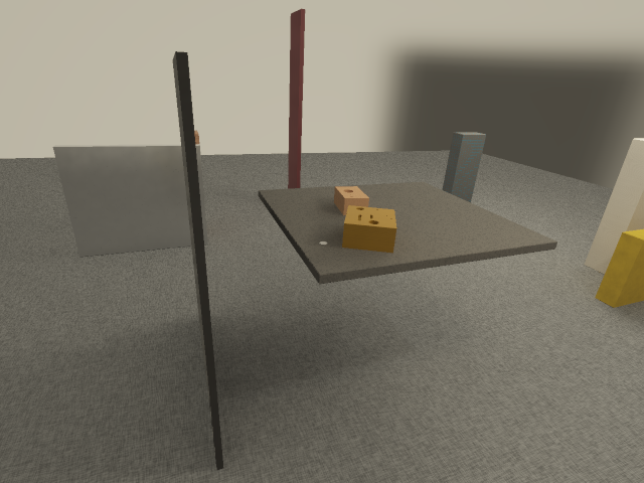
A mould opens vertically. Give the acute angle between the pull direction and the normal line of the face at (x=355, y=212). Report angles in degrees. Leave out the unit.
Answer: 4
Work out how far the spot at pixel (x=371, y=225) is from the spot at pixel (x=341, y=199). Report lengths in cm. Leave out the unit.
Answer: 35
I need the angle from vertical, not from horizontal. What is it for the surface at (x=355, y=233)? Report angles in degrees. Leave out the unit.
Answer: 0
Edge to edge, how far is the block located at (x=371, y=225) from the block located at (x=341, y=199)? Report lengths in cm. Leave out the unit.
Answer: 11
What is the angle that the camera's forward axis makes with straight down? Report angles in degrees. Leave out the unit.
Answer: 66
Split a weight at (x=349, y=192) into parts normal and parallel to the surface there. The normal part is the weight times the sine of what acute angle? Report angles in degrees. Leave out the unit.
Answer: 89
